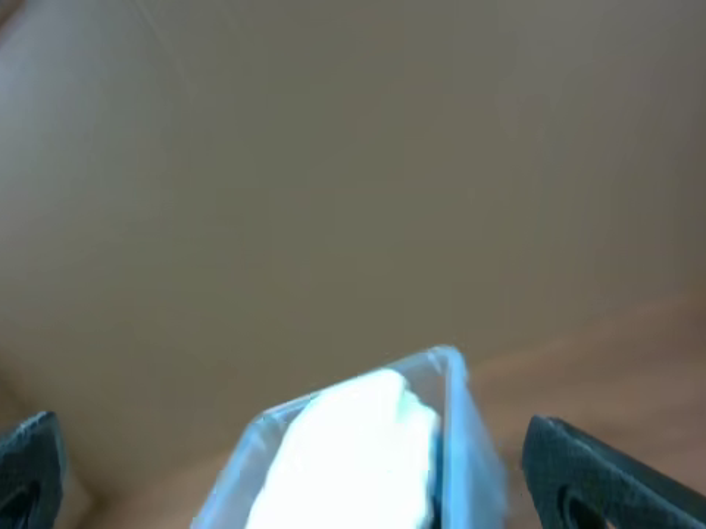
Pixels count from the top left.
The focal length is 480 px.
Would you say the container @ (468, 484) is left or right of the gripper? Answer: Right.
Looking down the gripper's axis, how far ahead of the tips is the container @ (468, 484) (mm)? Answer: 174 millimetres.
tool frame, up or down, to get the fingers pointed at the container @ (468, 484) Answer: Down.
